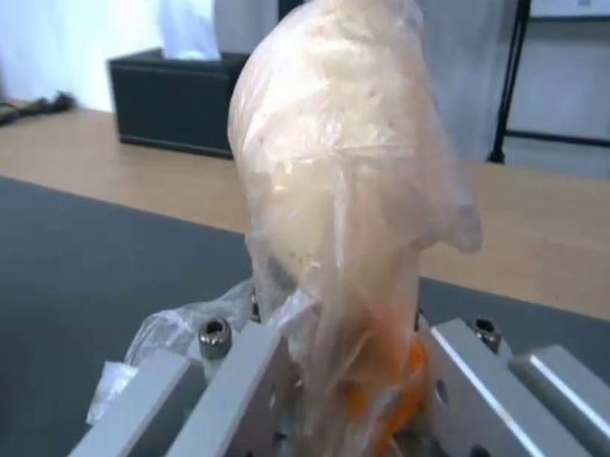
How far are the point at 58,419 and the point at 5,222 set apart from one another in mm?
261

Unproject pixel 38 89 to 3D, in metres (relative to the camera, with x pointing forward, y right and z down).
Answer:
(0.736, -0.563, -0.220)

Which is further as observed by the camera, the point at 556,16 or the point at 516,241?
the point at 556,16

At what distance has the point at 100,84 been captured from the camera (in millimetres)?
684

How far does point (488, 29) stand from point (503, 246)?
7.817 feet

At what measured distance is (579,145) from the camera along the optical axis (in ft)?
7.576

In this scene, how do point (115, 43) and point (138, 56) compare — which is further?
point (115, 43)

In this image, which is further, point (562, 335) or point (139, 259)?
point (139, 259)

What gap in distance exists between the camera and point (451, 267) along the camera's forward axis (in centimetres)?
32.7

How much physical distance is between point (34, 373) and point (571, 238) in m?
0.466

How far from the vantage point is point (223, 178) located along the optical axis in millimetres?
465

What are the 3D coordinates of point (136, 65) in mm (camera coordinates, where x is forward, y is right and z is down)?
(507, -241, -175)

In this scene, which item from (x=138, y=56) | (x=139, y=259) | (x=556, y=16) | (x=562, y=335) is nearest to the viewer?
(x=562, y=335)

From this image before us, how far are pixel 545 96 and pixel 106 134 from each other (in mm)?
2567

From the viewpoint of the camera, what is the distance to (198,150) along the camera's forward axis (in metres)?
0.522

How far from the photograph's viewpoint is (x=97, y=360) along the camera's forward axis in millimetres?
244

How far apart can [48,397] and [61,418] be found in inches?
0.75

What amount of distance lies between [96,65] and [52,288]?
49.8cm

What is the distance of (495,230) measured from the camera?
1.232 ft

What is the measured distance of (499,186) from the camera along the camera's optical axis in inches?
17.78

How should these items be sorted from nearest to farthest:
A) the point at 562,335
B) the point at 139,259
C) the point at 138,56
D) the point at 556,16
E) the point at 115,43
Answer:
the point at 562,335, the point at 139,259, the point at 138,56, the point at 115,43, the point at 556,16

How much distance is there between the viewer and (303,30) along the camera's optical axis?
110 millimetres

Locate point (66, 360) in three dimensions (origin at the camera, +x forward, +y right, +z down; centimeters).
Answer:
(24.4, -16.5, 6.8)
